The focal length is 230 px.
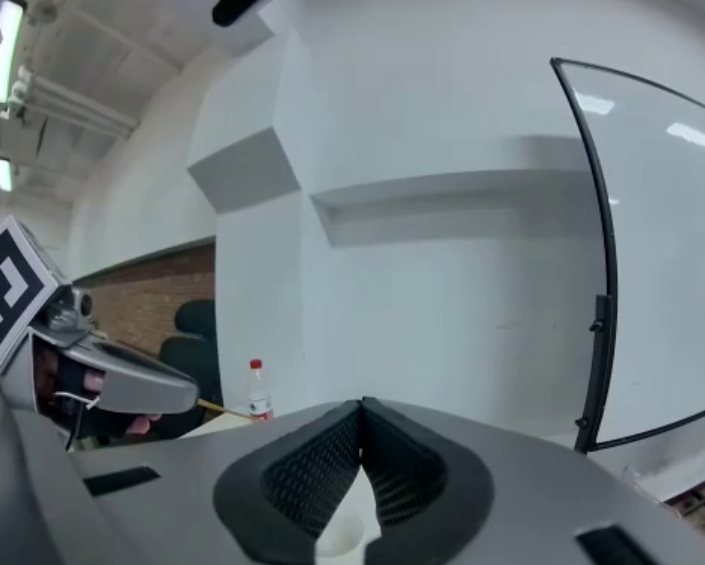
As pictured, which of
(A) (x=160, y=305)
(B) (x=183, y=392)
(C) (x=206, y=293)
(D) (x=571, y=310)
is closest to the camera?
(B) (x=183, y=392)

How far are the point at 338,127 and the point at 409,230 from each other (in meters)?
0.406

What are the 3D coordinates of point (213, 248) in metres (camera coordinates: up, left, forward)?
(0.174, 0.712, 1.067)

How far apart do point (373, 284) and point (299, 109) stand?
0.633 metres

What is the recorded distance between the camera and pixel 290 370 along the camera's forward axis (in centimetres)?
65.8

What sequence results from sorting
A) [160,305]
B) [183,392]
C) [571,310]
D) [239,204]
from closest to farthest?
[183,392]
[571,310]
[239,204]
[160,305]

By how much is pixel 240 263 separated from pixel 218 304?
18.9cm

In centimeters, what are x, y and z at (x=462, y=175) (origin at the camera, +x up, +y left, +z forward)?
(29.7, -30.5, 56.3)

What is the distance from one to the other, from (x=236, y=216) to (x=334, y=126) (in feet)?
1.520

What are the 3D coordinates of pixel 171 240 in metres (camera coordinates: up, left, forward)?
(0.220, 0.957, 1.021)

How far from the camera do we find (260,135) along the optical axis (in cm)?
56.2

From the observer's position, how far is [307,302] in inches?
25.97

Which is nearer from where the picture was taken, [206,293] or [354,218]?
[354,218]

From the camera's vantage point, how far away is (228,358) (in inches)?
29.73

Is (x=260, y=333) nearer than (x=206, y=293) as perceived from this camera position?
Yes

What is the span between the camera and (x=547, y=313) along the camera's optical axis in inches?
21.16

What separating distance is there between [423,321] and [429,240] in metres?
0.244

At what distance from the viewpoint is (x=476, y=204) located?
0.619 meters

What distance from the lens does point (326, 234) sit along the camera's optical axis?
29.69 inches

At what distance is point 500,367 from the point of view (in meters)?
0.581

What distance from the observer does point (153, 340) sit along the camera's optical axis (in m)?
1.287

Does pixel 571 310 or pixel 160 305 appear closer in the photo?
pixel 571 310

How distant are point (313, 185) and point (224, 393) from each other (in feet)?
2.703
